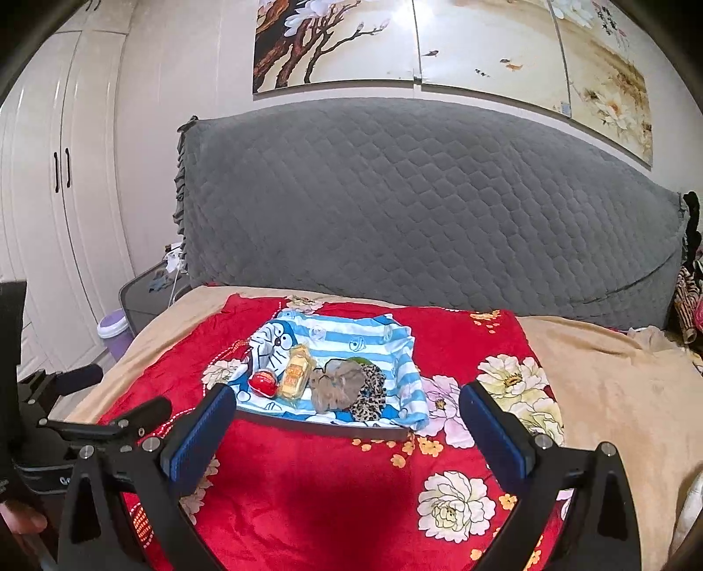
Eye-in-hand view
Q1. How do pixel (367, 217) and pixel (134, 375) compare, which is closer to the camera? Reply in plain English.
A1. Pixel (134, 375), I think.

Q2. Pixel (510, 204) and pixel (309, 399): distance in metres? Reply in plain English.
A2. Best guess: 0.704 meters.

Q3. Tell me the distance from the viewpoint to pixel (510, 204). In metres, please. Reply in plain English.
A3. Looks like 0.616 meters.

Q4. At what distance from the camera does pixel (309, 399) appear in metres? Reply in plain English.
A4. Around 0.452 meters.

